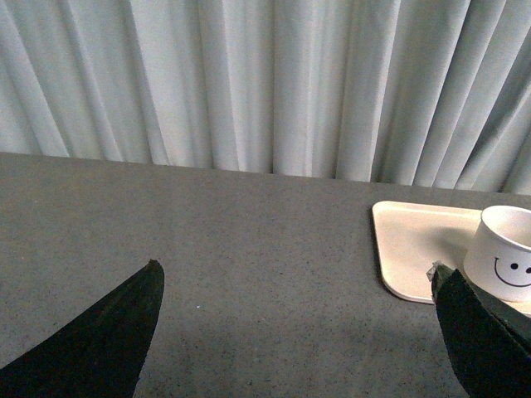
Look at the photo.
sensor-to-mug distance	14.6 inches
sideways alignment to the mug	10.0 inches to the right
